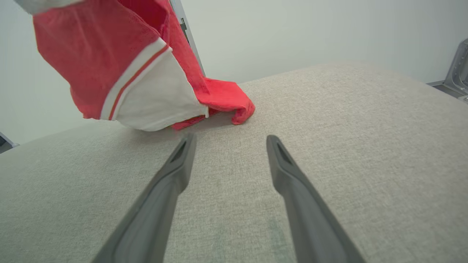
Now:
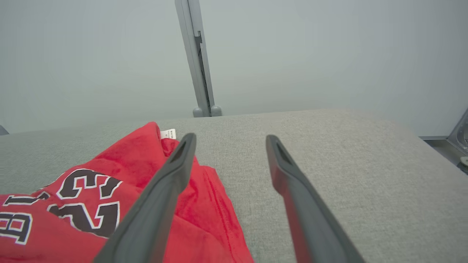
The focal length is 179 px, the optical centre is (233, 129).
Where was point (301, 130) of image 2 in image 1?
[284, 83]
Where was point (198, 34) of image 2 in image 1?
[182, 21]
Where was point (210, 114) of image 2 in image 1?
hidden
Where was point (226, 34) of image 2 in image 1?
[207, 15]
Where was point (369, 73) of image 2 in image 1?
[352, 31]
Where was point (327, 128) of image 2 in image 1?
[308, 77]
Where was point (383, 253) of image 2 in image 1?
[356, 152]
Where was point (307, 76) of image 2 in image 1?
[292, 44]
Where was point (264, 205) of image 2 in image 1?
[251, 138]
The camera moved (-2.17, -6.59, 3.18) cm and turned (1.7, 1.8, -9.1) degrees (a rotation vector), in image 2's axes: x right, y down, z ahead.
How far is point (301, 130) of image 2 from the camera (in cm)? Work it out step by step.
Same point in image 1: (284, 83)
Lens distortion: small
With the camera's turn undone = (284, 83) rotated by (-1.7, -1.8, 9.1) degrees = (284, 97)
Disparity in y = 97 - 130 = -33 px
Pixels from centre = 97 - 129 = -32 px
Depth = (focal length * move down - pixels from centre * move ahead) / disparity = (179 * (-6.59) - (-32) * 3.18) / (-33) = (-1179.61 - (-101.76)) / (-33) = -1077.85 / (-33) = 32.7 cm
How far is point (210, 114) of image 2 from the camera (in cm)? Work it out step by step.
Same point in image 1: hidden, so can't triangulate
Depth ~ 71.1 cm
